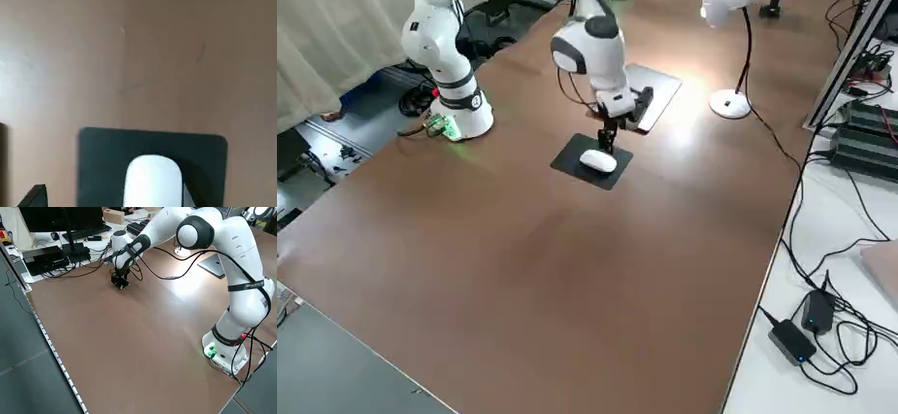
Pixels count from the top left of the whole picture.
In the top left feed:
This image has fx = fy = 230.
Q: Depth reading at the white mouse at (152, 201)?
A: The camera sees the white mouse at (152, 201) at a depth of 0.233 m.
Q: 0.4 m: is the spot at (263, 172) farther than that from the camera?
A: No
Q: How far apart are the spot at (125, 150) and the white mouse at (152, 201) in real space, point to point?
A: A straight line from the spot at (125, 150) to the white mouse at (152, 201) would be 0.061 m long.
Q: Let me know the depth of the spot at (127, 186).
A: The spot at (127, 186) sits 0.241 m from the camera.
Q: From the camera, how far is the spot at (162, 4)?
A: The spot at (162, 4) is at a depth of 0.247 m.
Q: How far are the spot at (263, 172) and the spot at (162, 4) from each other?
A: The segment joining the spot at (263, 172) and the spot at (162, 4) has a length of 0.207 m.
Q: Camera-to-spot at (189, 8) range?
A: The spot at (189, 8) appears at a camera distance of 0.244 m.
